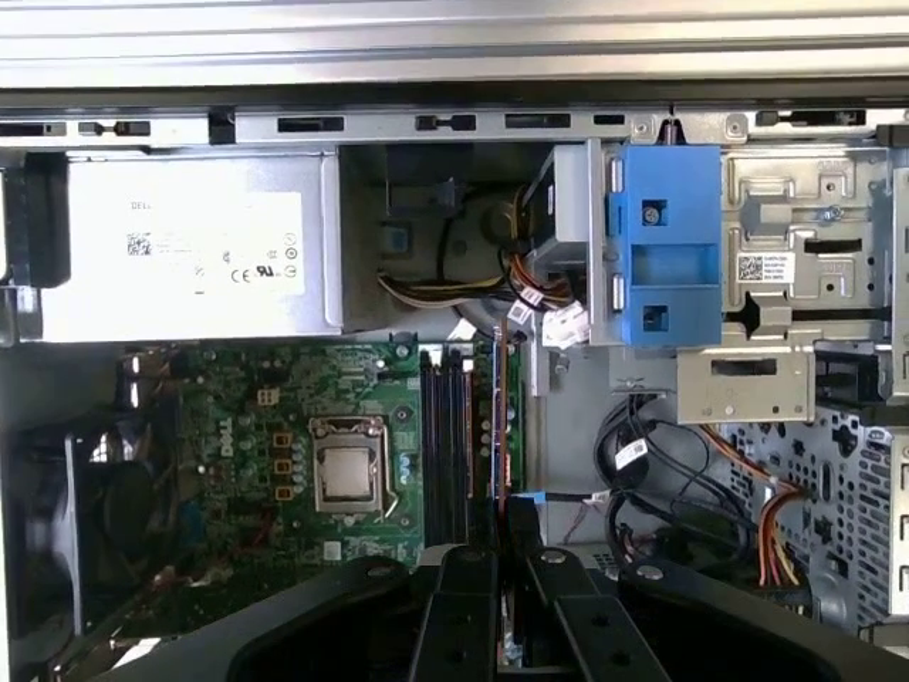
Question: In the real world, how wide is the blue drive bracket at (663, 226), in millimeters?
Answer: 41 mm

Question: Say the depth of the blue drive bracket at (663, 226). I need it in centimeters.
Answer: 22.8 cm

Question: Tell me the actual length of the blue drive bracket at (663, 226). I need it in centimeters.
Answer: 8.1 cm

